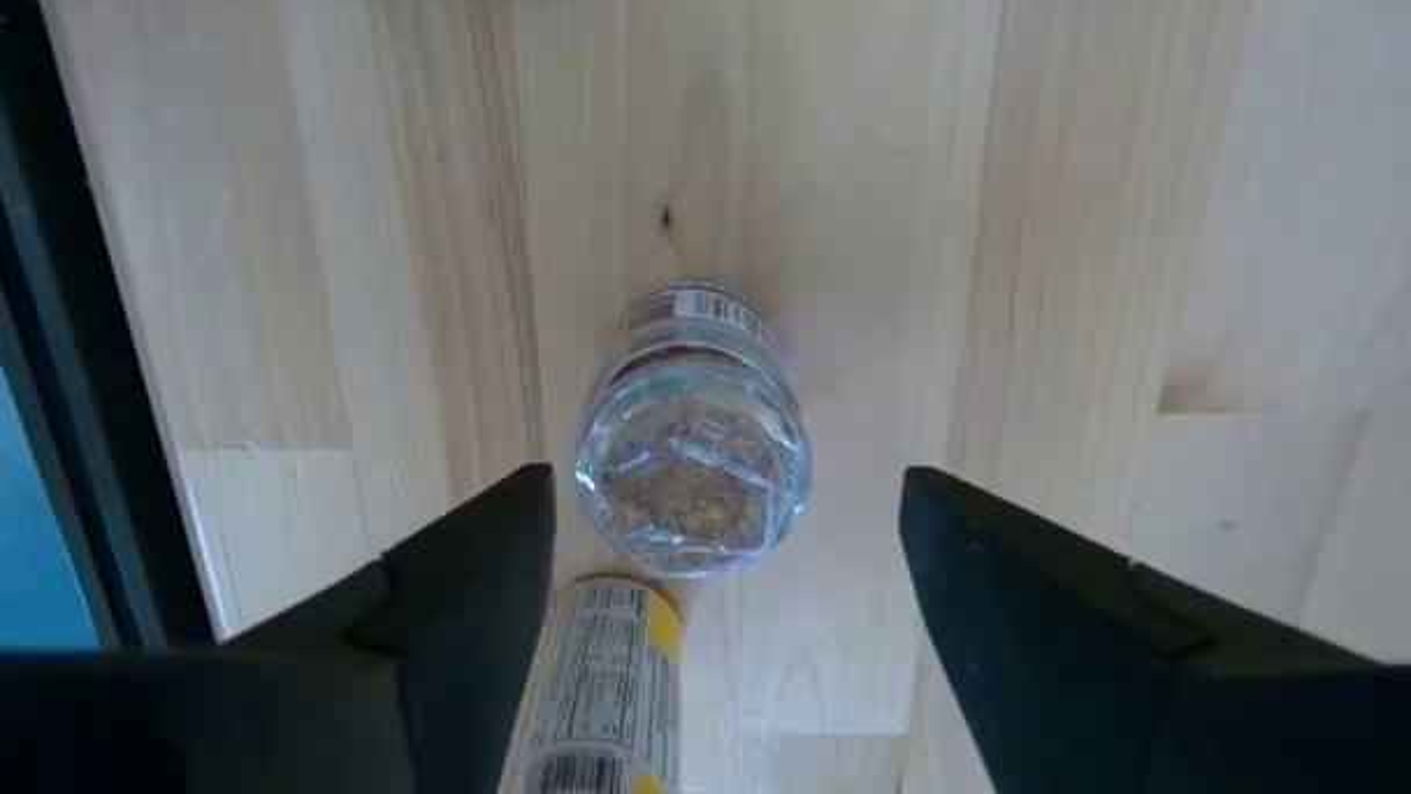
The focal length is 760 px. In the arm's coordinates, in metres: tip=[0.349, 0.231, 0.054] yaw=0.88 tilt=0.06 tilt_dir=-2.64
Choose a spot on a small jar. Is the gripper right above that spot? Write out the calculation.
Small jar: pixel (692, 449)
Going straight down, the gripper lands at: (736, 478)
Gap right in the image ~ -0.007 m
Gap up in the image ~ 0.003 m
Image right, in the arm's axes = (cos(yaw), sin(yaw)) = (cos(0.88), sin(0.88)) = (0.637, 0.771)
Image up, in the arm's axes = (-sin(yaw), cos(yaw)) = (-0.771, 0.637)
Move = gap right * image right + gap up * image up = -0.007 * (0.637, 0.771) + 0.003 * (-0.771, 0.637) = (-0.007, -0.003) m
New position = tip + move = (0.349, 0.231) + (-0.007, -0.003) = (0.342, 0.228) m
Distance to move = sqrt((-0.007)**2 + (-0.003)**2) = 0.008 m
Lined up (within 0.02 m)? 0.008 < 0.02, so yes
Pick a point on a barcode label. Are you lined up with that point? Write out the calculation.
Barcode label: pixel (697, 305)
Going straight down, the gripper lands at: (736, 478)
Gap right in the image ~ -0.007 m
Gap up in the image ~ 0.015 m
Image right, in the arm's axes = (cos(yaw), sin(yaw)) = (cos(0.88), sin(0.88)) = (0.637, 0.771)
Image up, in the arm's axes = (-sin(yaw), cos(yaw)) = (-0.771, 0.637)
Move = gap right * image right + gap up * image up = -0.007 * (0.637, 0.771) + 0.015 * (-0.771, 0.637) = (-0.016, 0.004) m
New position = tip + move = (0.349, 0.231) + (-0.016, 0.004) = (0.333, 0.235) m
Distance to move = sqrt((-0.016)**2 + 0.004**2) = 0.016 m
Lined up (within 0.02 m)? 0.016 < 0.02, so yes
